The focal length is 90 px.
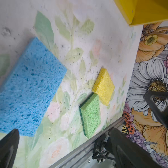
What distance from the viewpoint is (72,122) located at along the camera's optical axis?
0.248 metres

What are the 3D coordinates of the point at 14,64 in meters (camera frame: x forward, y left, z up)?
(0.113, 0.096, 0.025)

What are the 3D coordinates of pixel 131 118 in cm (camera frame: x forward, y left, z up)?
(71.8, -30.7, -21.8)

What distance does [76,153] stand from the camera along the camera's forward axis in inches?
11.74

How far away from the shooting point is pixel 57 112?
194 mm

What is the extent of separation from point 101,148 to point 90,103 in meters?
0.263

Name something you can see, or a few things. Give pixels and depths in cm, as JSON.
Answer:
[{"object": "green sponge", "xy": [90, 114], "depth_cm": 27.7}, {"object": "blue sponge", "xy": [24, 89], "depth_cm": 11.8}]

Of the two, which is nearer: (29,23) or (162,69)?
(29,23)

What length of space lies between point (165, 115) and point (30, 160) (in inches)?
10.61

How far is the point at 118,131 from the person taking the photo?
0.317 feet

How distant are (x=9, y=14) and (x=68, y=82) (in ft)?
0.463

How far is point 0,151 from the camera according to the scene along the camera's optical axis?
0.059 m

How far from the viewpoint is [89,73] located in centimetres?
26.3

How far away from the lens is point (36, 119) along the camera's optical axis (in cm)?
14.2

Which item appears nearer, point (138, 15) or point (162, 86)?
point (138, 15)

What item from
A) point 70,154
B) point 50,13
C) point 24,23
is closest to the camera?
point 24,23

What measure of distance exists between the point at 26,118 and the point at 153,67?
739 mm

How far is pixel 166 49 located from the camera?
0.632 m
